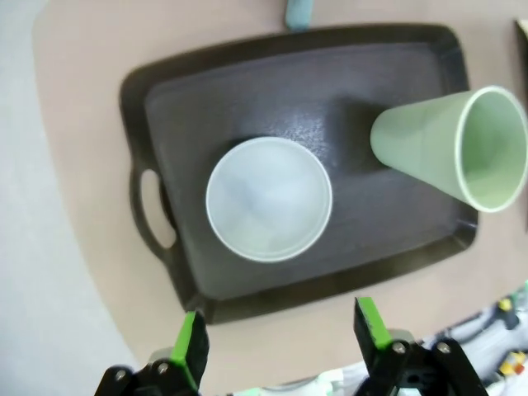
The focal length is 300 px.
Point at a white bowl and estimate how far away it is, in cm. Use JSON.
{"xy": [268, 199], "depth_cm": 30.3}
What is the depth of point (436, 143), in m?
0.181
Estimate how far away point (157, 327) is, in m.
0.338
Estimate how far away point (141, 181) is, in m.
0.294
